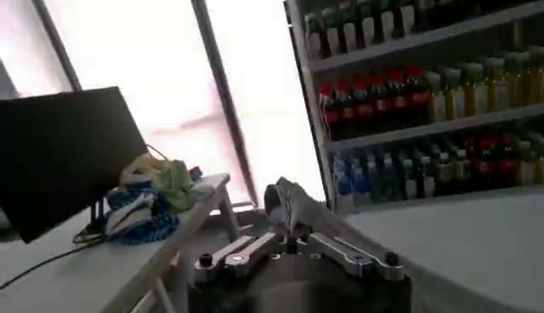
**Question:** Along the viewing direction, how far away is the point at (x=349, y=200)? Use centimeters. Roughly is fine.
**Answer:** 133 centimeters

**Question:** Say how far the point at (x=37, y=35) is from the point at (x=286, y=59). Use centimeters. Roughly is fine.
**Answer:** 192 centimeters

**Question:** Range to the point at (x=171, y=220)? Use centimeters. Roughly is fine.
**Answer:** 72 centimeters

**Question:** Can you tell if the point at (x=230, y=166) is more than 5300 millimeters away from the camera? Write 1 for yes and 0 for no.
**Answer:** 0

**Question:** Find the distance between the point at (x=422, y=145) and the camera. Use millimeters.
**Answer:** 1360 millimeters

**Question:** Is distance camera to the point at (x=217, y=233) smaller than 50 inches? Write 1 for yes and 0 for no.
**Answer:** 0

